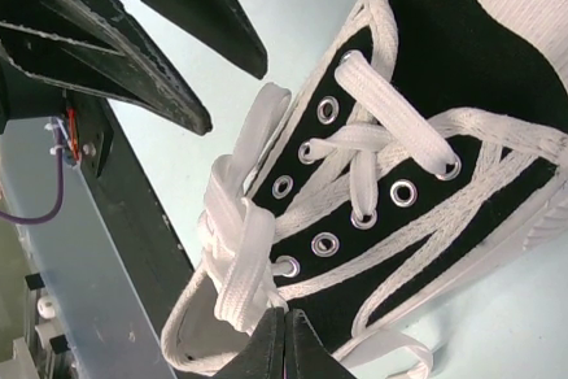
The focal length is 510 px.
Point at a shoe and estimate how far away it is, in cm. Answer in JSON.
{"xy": [496, 85], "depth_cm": 13.6}
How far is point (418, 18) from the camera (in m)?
0.146
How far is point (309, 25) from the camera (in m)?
0.238
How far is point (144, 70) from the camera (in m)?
0.167
